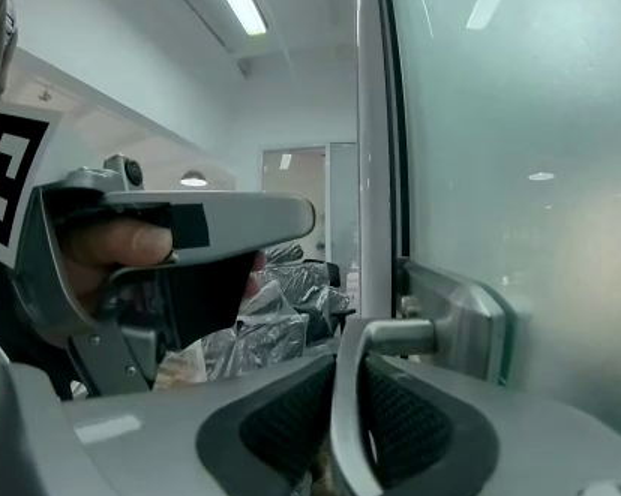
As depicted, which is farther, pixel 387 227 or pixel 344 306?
pixel 344 306

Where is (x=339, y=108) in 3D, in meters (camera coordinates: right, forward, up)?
(0.384, 3.182, 2.175)

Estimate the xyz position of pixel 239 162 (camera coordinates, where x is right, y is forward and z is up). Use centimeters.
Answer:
(-124.9, 377.4, 144.3)

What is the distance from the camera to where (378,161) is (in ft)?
0.796

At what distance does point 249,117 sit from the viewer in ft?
12.043

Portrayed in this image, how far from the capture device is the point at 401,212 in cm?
26.2

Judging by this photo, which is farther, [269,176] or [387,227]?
[269,176]

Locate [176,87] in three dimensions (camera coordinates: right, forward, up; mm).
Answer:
(-1904, 2561, 2112)

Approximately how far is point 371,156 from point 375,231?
89 mm

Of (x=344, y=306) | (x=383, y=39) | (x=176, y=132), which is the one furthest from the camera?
(x=176, y=132)

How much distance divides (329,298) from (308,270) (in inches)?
10.16

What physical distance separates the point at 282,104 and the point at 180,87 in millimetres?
1601

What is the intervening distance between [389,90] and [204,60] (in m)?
4.105

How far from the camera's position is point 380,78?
237 millimetres

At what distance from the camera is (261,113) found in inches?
141.74

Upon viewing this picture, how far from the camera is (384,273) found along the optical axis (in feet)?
0.821

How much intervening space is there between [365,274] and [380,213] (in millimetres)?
75

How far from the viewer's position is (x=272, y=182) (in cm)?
367.3

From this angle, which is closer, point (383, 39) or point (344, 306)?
point (383, 39)

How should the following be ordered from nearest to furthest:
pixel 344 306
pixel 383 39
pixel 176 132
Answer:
pixel 383 39 < pixel 344 306 < pixel 176 132

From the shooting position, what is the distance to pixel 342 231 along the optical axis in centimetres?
325.1

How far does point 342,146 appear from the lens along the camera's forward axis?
3.143m

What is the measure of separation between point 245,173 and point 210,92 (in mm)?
1436
